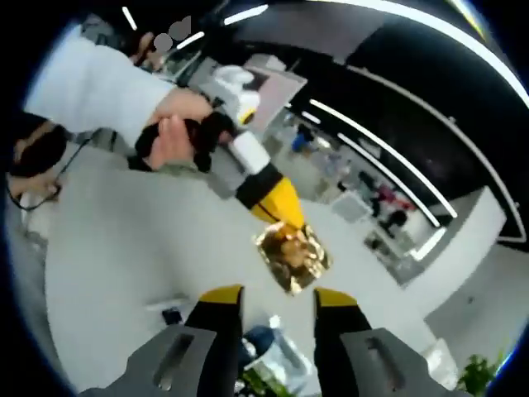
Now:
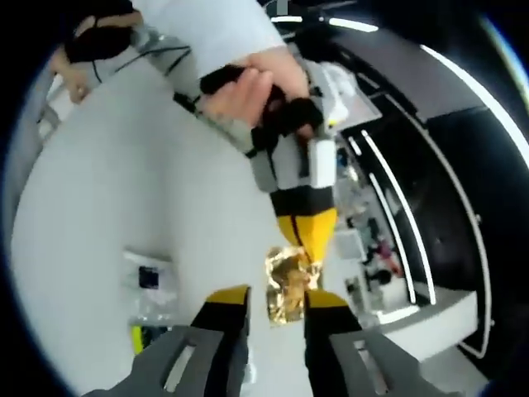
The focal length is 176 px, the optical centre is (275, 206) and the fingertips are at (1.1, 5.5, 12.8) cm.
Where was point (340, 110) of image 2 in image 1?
[248, 102]
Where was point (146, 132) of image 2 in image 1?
[120, 204]
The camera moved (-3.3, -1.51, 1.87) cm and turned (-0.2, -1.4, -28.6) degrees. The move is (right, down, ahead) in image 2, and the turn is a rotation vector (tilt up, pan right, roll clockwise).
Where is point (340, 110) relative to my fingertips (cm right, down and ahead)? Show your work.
In image 1: (248, 102)
Lens distortion: too large to triangulate
Depth by eye ≈ 13.8 cm
Right of the camera ≈ 6.1 cm
Down from the camera ≈ -8.9 cm
Offset = (right, down, depth) − fingertips = (6.1, -8.9, 13.8) − (1.1, 5.5, 12.8) = (5.0, -14.4, 1.0) cm
Is that point where the fingertips would close? no
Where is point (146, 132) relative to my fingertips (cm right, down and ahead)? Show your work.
In image 1: (120, 204)
Lens distortion: too large to triangulate
Depth by eye ≈ 17.5 cm
Right of the camera ≈ -17.5 cm
Down from the camera ≈ -10.0 cm
Offset = (right, down, depth) − fingertips = (-17.5, -10.0, 17.5) − (1.1, 5.5, 12.8) = (-18.6, -15.5, 4.7) cm
Is that point where the fingertips would close? no
